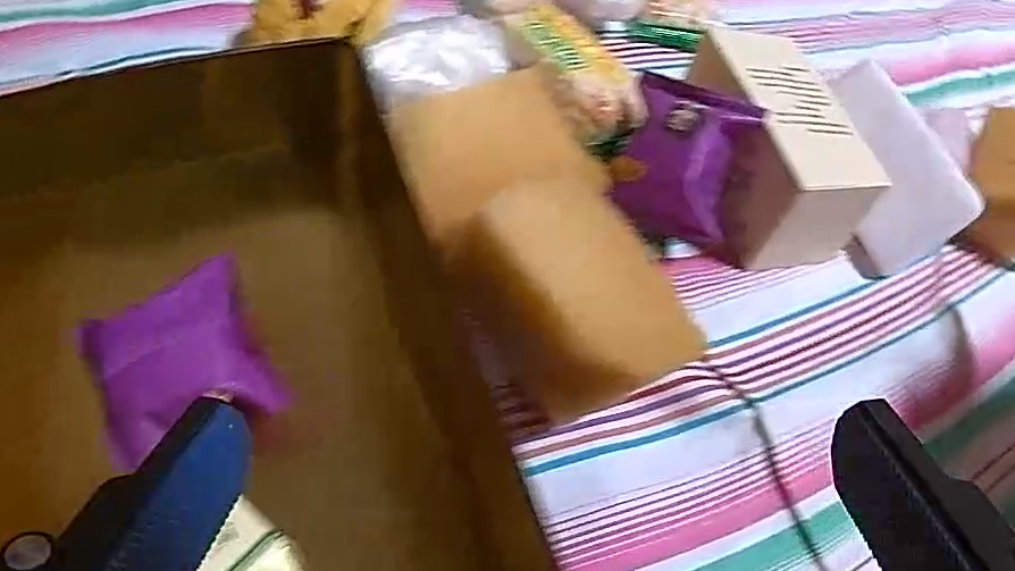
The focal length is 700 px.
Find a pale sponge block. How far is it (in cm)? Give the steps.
Location: (585, 316)
Endpoints: (510, 189), (629, 394)
Apparent size = √((629 - 510)² + (394 - 189)²) = 237 px
True size ≈ 6.4 cm
Depth = focal length · true size / apparent size = 700 · 6.4 / 237 = 18.9 cm
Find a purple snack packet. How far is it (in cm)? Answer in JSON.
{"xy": [187, 342], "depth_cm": 18.4}
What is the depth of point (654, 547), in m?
0.195
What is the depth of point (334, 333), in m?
0.225
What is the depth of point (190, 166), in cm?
25.4
